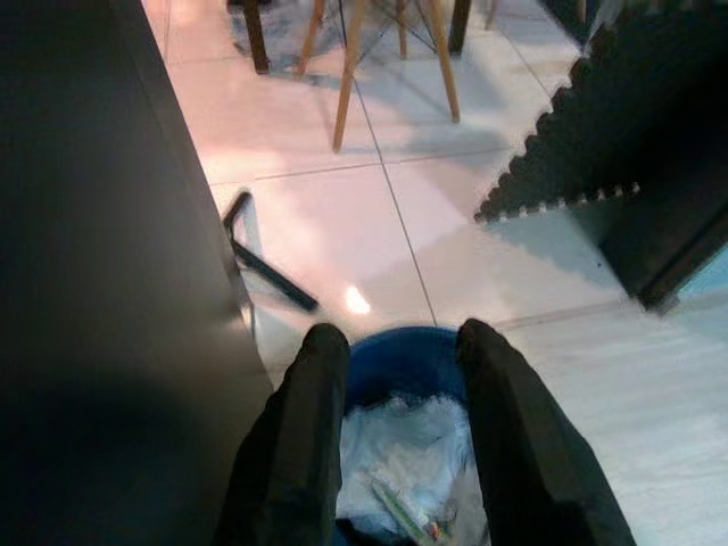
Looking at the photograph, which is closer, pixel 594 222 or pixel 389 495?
pixel 389 495

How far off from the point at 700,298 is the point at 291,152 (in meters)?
0.924

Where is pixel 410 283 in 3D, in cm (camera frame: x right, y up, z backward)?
(8.1, -2.9, -93.5)

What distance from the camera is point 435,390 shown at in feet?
2.244

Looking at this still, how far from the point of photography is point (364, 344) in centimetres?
56.9

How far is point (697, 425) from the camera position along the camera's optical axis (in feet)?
2.556

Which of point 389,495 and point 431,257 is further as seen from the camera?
point 431,257

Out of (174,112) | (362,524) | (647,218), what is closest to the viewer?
(174,112)

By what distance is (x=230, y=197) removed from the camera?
104.3 centimetres

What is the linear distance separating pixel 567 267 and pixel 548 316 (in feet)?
0.437

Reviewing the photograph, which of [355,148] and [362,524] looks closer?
[362,524]

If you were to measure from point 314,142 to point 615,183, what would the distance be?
70.0cm

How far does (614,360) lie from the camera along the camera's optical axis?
85.0 centimetres

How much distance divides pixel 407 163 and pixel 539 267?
401 mm

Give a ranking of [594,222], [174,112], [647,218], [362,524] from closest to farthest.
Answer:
[174,112]
[362,524]
[647,218]
[594,222]

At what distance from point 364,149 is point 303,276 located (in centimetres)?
40.3

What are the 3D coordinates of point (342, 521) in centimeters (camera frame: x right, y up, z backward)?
(-3.3, -31.5, -57.7)

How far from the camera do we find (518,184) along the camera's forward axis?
0.893m

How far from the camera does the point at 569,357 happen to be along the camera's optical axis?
85.0 cm

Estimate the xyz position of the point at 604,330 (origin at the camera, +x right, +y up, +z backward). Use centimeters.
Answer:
(44.7, -11.7, -88.3)

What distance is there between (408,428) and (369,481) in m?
0.092

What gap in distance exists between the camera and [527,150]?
789mm

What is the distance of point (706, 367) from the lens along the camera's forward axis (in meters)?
0.840
